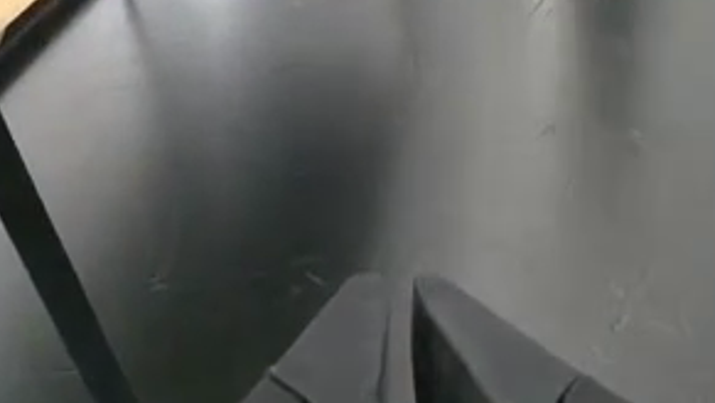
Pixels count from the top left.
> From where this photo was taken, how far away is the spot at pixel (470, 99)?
Close to 35 centimetres.
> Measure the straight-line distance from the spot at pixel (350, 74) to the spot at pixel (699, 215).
Just about 17 centimetres.
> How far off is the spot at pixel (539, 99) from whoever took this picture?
Its depth is about 34 centimetres.
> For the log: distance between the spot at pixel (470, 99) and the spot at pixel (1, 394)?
Roughly 22 centimetres in a straight line.
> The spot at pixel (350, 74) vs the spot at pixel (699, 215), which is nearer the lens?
The spot at pixel (699, 215), by the look of it.
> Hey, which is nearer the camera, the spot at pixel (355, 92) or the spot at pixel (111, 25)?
It looks like the spot at pixel (355, 92) is nearer.
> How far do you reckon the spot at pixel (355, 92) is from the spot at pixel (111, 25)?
~19 centimetres
